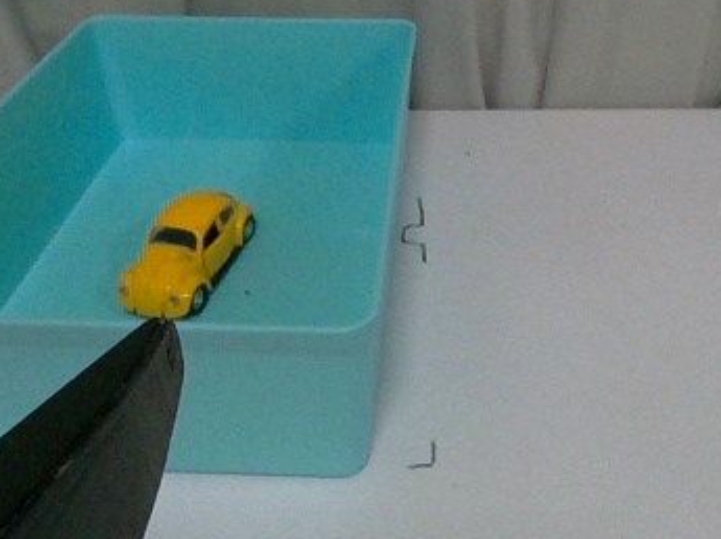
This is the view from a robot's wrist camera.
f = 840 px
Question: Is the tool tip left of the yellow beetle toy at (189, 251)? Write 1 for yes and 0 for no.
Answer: 0

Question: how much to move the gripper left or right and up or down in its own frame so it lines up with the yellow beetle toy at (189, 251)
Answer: 13.7 cm left, 20.3 cm down

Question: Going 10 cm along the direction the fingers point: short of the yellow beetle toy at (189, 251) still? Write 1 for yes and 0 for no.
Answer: 1

